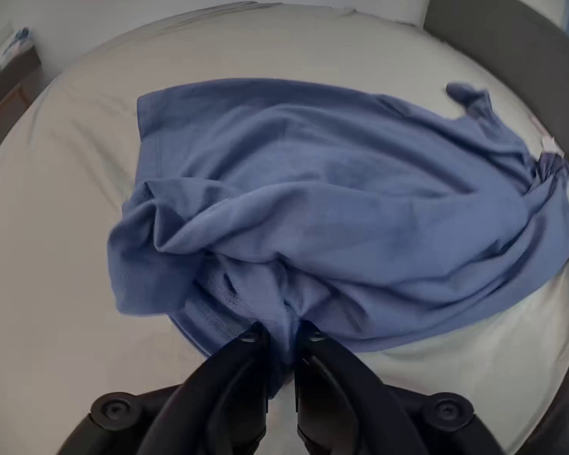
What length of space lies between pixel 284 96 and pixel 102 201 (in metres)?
0.187

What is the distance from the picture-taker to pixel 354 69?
0.856ft

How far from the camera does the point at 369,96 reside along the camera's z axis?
0.650 feet

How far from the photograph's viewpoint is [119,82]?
0.245 metres

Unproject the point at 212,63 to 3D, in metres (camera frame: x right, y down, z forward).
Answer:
(-0.105, -0.243, 0.254)

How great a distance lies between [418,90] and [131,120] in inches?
15.46

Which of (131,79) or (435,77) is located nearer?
(131,79)

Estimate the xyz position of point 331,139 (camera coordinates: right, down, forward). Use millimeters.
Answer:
(40, -74, 171)

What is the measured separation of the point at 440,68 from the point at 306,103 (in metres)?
0.489

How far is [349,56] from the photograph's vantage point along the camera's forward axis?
0.292m

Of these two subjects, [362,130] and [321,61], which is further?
[321,61]

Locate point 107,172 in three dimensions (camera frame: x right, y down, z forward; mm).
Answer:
(-156, -49, 148)

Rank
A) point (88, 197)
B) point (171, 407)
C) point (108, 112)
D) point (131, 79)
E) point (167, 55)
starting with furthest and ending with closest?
point (167, 55) > point (131, 79) > point (108, 112) > point (88, 197) > point (171, 407)

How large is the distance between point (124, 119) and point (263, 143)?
175 millimetres

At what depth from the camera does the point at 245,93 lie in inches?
7.28

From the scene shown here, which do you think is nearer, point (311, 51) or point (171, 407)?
point (171, 407)

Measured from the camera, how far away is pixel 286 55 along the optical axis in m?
0.273

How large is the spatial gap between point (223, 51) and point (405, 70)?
32.6cm

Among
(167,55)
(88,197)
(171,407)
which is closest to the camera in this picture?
(171,407)

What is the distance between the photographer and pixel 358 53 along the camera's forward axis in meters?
0.307

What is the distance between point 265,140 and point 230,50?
0.272 metres

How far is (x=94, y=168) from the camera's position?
150 millimetres

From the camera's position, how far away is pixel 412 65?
0.318 metres
